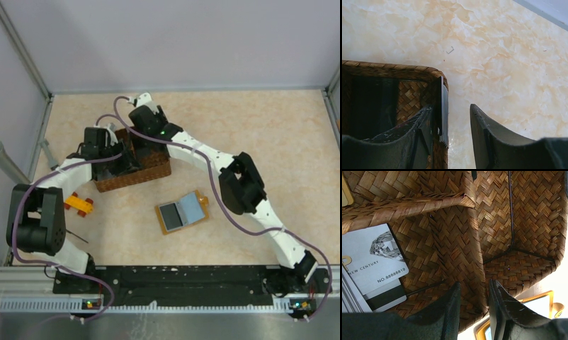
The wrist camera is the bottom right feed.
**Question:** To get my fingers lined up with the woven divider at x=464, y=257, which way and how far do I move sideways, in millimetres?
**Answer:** Left: 10 millimetres.

